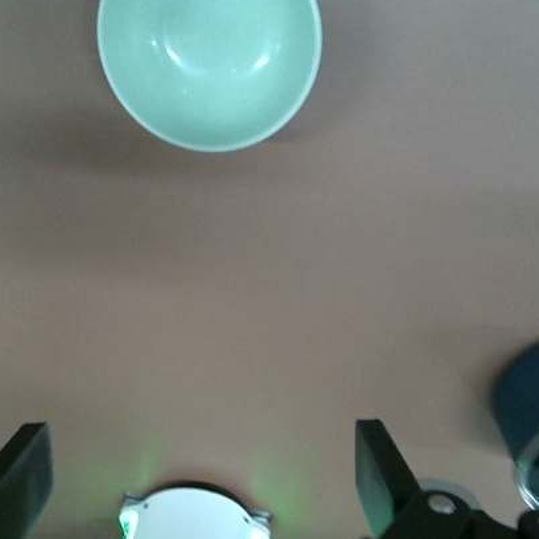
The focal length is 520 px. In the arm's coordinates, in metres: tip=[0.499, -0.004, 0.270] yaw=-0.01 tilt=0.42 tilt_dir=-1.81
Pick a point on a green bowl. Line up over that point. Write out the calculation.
Green bowl: pixel (211, 27)
Going straight down, the gripper lands at: (254, 145)
Gap right in the picture ≈ -0.029 m
Gap up in the picture ≈ 0.085 m
Picture right, in the arm's axes = (cos(yaw), sin(yaw)) = (cos(-0.01), sin(-0.01)) = (1.000, -0.010)
Picture up, in the arm's axes = (-sin(yaw), cos(yaw)) = (0.010, 1.000)
Move = gap right · picture right + gap up · picture up = -0.029 · (1.000, -0.010) + 0.085 · (0.010, 1.000) = (-0.028, 0.085) m
Target = tip + move = (0.499, -0.004) + (-0.028, 0.085) = (0.471, 0.081) m
Length of the move = √((-0.028)² + 0.085²) = 0.089 m
Lined up before the move (within 0.02 m)? 0.089 ≥ 0.02, so no
